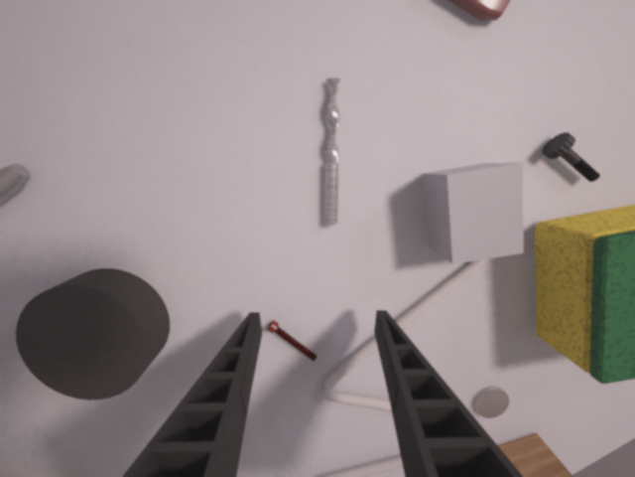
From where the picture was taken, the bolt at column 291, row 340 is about 15.8 cm away.
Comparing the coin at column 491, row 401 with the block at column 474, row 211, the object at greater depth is the coin.
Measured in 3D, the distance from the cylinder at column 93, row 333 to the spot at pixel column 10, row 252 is 6.3 cm.
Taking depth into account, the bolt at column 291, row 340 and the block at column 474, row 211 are 10.6 cm apart.
